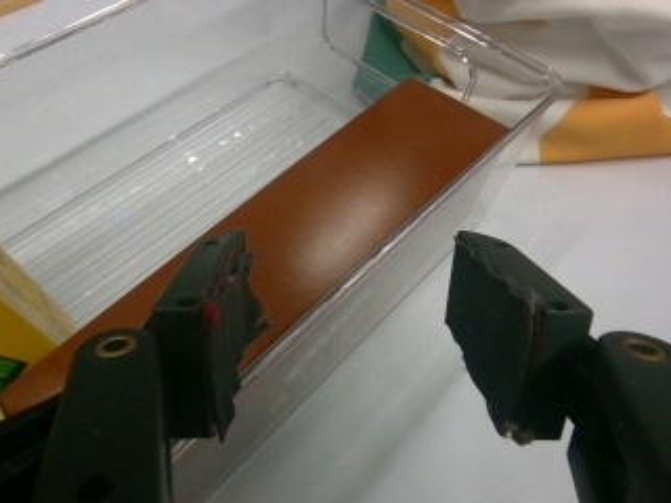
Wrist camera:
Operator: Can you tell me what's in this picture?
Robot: A robot gripper's two dark, worn fingers are open above the edge of a clear plastic bin that holds a long brown slab and part of a yellow item, with a white, orange and green cloth behind it on a white surface.
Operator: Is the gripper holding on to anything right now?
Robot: No, its fingers are open with nothing held between them.
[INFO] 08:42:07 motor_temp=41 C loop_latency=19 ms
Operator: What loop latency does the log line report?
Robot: 19 ms
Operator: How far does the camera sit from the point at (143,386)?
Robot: 6 centimeters.
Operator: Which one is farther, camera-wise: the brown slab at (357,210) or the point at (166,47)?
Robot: The point at (166,47).
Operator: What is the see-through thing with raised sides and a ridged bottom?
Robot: A clear plastic bin
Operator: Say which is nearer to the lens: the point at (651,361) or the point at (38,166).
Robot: The point at (651,361).
